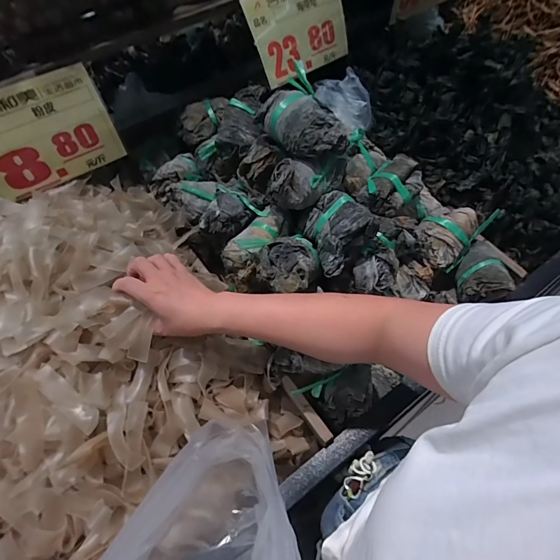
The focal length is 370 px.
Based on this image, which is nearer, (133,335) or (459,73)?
(133,335)

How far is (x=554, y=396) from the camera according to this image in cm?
18.8

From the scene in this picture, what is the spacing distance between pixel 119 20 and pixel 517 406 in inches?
26.67

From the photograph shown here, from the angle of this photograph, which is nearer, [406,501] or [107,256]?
[406,501]

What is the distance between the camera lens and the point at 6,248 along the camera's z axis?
457 mm

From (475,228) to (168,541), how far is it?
1.955 ft

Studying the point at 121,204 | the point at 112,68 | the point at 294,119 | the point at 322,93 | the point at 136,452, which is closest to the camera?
the point at 136,452

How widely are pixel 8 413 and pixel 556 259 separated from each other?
812 millimetres

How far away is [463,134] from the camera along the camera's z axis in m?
0.62

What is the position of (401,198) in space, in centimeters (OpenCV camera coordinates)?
(18.1, -12.0, 54.3)

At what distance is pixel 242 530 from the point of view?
376 mm

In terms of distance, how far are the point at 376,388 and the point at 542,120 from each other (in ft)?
1.90

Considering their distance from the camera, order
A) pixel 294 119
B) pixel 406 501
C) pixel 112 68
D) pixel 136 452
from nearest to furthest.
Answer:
pixel 406 501, pixel 136 452, pixel 294 119, pixel 112 68

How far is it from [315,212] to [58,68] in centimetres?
41.7

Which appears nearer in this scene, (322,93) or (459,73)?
(459,73)

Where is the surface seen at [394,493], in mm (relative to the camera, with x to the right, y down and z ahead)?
(76, 142, 243)

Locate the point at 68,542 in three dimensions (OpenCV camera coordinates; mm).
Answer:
(-235, 292, 406)

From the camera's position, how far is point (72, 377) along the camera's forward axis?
43.1cm

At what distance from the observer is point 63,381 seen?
42.9 centimetres

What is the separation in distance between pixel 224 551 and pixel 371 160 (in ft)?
1.87

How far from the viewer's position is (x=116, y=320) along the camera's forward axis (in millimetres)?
446

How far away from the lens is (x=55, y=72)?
1.678 ft

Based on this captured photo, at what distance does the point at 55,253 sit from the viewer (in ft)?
1.53
